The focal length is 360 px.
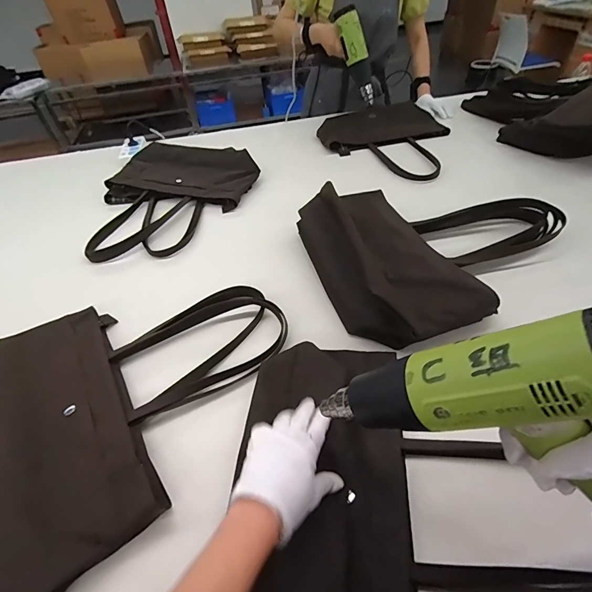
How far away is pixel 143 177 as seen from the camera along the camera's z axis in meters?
1.005

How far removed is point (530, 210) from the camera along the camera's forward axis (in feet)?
2.477

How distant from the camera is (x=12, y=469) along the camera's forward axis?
462mm

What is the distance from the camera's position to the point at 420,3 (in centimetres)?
113.0

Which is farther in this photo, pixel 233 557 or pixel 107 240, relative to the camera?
pixel 107 240

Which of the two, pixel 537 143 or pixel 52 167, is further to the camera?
pixel 52 167

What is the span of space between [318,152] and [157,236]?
0.575 m

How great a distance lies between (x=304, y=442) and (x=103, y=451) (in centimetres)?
26.6

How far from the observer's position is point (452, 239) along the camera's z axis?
801 millimetres

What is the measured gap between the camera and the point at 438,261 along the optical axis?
0.633m

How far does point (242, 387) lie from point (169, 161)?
755 mm

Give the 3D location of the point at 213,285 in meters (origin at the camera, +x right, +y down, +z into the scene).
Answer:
(-0.160, -0.020, 0.700)

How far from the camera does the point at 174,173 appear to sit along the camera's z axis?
1.005m

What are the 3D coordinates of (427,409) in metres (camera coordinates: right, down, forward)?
(0.108, 0.092, 0.294)

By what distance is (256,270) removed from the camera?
71.8 centimetres

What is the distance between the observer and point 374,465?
0.444m

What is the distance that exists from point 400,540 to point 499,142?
1.081 metres

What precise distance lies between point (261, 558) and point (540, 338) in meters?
0.284

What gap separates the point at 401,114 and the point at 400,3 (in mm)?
323

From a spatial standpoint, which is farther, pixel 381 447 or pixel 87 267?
pixel 87 267

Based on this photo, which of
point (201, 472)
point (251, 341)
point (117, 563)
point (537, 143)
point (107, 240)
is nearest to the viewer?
point (117, 563)

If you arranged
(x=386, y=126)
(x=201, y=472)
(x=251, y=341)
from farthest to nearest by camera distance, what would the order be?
(x=386, y=126) → (x=251, y=341) → (x=201, y=472)

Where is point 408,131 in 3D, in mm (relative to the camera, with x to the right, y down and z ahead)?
(382, -561, 1231)
